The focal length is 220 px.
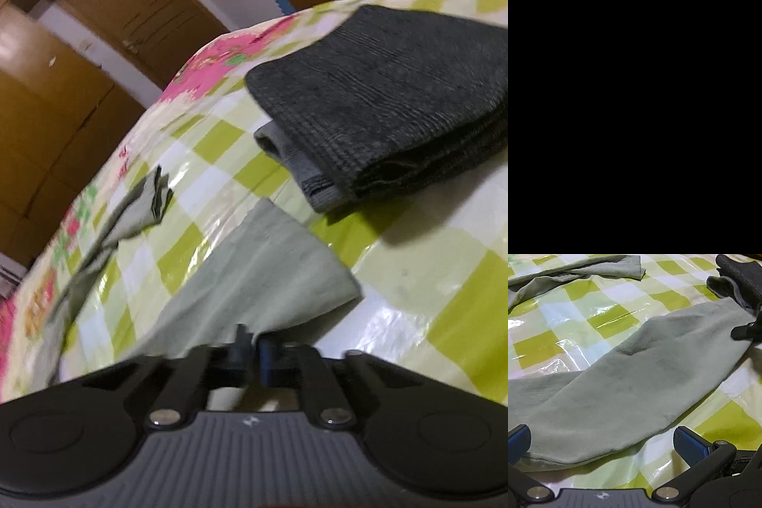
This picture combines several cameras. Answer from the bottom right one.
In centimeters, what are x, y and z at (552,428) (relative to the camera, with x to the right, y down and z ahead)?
(-6.8, 4.0, 17.2)

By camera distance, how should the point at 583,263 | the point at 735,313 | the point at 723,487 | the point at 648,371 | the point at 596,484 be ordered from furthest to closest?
the point at 583,263 → the point at 735,313 → the point at 648,371 → the point at 596,484 → the point at 723,487

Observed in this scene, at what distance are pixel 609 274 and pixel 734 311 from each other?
9.35 inches

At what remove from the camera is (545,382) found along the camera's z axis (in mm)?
216

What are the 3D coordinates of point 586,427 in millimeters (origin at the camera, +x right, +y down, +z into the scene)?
(-41, 40, 185)

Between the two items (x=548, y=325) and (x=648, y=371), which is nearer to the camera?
(x=648, y=371)

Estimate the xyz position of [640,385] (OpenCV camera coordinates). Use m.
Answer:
(0.006, 0.005, 0.224)

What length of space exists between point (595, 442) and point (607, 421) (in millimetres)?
33

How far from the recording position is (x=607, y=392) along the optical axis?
0.214 meters

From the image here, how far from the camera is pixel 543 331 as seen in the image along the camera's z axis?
0.897ft

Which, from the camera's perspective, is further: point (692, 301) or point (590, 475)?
point (692, 301)

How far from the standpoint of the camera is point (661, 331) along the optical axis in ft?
0.802

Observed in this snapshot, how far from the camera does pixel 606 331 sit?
283 millimetres

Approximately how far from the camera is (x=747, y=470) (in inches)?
2.82

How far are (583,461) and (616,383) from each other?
0.091 metres

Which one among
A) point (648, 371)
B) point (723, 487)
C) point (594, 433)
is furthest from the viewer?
point (648, 371)

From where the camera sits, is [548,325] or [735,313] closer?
[548,325]

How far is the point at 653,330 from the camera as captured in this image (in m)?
0.242

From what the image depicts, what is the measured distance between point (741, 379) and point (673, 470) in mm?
128

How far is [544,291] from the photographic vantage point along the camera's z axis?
1.119 ft

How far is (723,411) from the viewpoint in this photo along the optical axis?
0.634ft

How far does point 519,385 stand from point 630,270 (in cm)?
29.8

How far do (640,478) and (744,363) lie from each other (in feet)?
0.593
